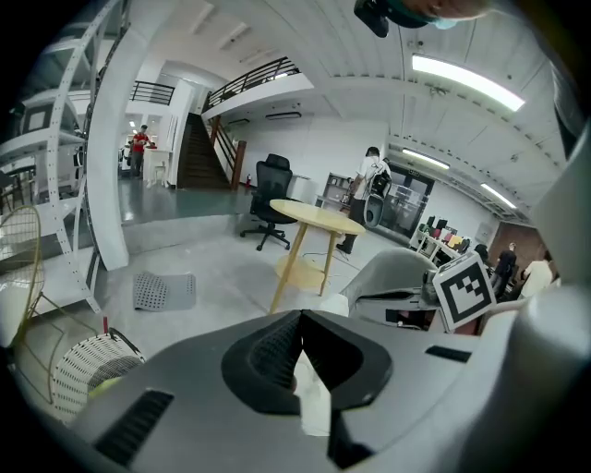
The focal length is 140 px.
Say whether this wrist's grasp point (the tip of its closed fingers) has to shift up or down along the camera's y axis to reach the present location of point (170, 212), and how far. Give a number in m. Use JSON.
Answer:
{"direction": "up", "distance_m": 0.348}

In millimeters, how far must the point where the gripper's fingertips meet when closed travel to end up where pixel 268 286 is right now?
1105

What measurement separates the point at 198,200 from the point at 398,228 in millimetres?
5764

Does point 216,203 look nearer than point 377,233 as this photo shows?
Yes

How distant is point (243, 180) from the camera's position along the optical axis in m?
4.75

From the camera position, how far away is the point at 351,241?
2191mm

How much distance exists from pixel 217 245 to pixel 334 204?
2.54 metres

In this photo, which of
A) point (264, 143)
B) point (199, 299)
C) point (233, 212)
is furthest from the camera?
point (264, 143)

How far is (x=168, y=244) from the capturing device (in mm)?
1134

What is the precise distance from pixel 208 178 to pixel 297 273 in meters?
3.40

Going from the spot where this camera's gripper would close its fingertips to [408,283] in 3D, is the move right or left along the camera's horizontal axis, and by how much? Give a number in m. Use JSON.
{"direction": "right", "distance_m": 0.311}

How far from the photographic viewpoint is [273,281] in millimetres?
1205

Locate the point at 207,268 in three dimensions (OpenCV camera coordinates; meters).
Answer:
(-0.798, 0.255, 1.089)

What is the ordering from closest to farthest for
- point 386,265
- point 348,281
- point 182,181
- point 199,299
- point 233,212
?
1. point 386,265
2. point 199,299
3. point 348,281
4. point 233,212
5. point 182,181

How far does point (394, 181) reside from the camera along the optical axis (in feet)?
13.51

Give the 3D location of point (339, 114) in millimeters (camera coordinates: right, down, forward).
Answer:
(900, -2728, 2349)

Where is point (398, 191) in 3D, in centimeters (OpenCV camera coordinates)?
(352.6, -168.0, 412.5)

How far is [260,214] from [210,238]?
70.7cm

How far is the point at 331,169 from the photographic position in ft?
10.02

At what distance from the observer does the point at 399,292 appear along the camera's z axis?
0.20 metres

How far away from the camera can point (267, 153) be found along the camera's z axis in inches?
155.23

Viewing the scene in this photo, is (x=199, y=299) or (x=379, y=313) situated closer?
(x=379, y=313)

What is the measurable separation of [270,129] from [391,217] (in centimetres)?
510.0

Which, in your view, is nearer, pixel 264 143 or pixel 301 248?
pixel 301 248

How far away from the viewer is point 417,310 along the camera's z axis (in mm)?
136

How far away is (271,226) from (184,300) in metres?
1.29

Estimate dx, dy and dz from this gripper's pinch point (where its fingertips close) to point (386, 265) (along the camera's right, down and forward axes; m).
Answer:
(0.243, 0.021, 0.243)
